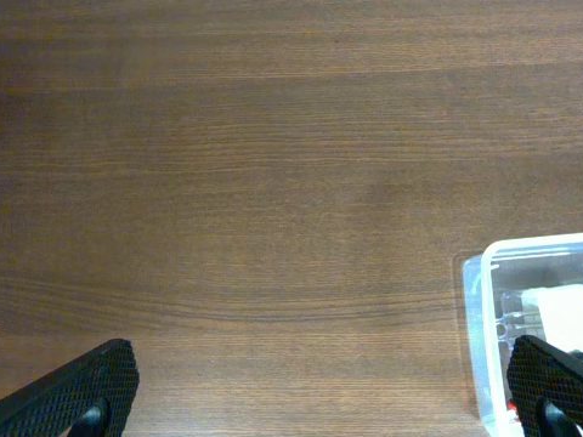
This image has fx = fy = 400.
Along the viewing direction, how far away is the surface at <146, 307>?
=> 43.5 cm
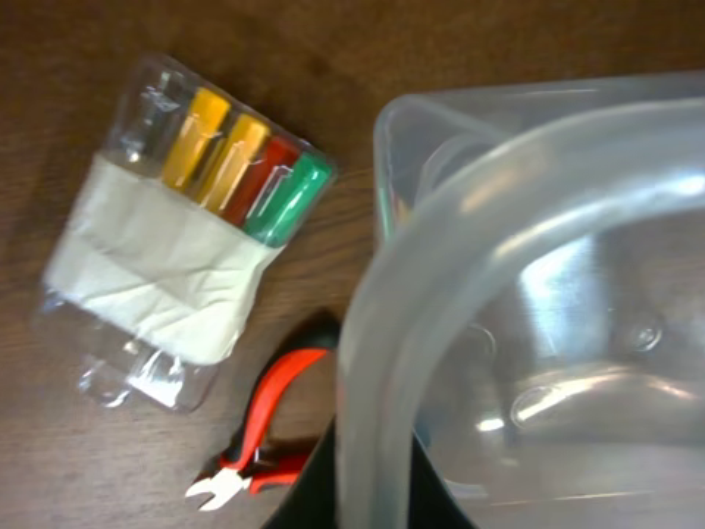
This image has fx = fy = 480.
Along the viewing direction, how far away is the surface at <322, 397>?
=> 20.4 cm
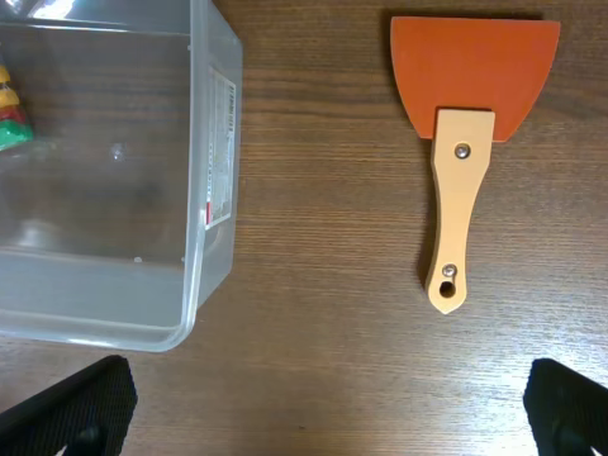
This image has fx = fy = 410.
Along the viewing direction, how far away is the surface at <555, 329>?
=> 27.2 cm
